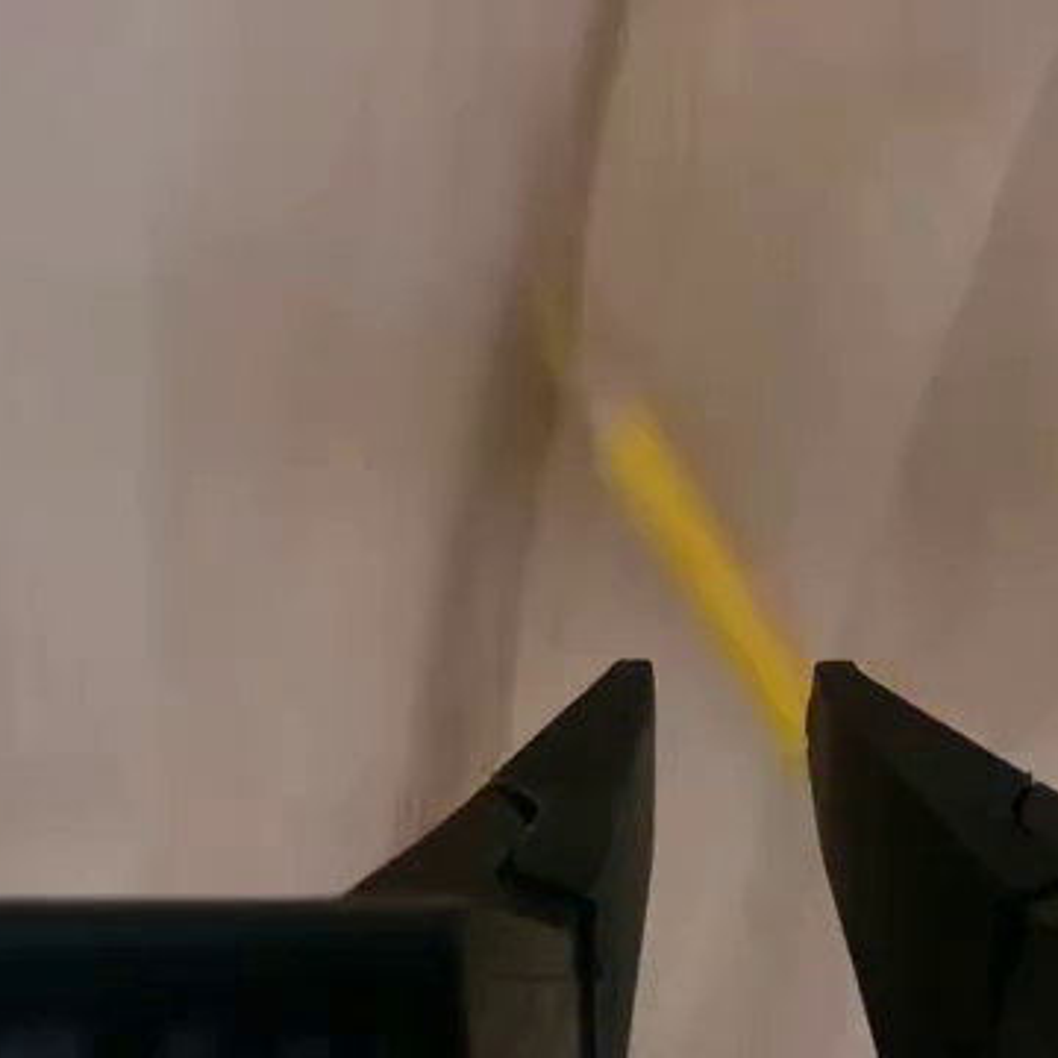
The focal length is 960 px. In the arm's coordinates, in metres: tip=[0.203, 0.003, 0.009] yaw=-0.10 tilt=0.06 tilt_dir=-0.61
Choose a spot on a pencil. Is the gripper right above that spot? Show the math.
Pencil: at (683, 545)
Where the gripper would land: (722, 617)
Offset right in the picture ≈ -0.005 m
Offset up in the picture ≈ 0.012 m
Picture right, in the arm's axes = (cos(yaw), sin(yaw)) = (cos(-0.10), sin(-0.10)) = (0.995, -0.100)
Picture up, in the arm's axes = (-sin(yaw), cos(yaw)) = (0.100, 0.995)
Move = offset right × picture right + offset up × picture up = -0.005 × (0.995, -0.100) + 0.012 × (0.100, 0.995) = (-0.004, 0.012) m
Target = tip + move = (0.203, 0.003) + (-0.004, 0.012) = (0.199, 0.015) m
Length of the move = √((-0.004)² + 0.012²) = 0.013 m
Lined up (within 0.02 m)? 0.013 < 0.02, so yes
